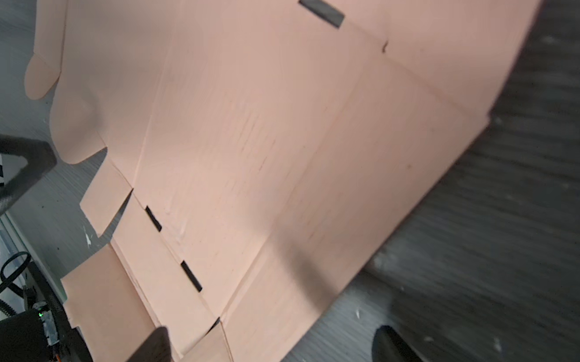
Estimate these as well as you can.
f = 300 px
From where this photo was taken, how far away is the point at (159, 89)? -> 16.2 centimetres
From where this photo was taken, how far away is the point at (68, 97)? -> 24.0 centimetres
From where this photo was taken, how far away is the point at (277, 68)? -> 11.5 centimetres
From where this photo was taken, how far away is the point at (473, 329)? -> 9.2 centimetres
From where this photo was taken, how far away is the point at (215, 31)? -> 13.1 centimetres
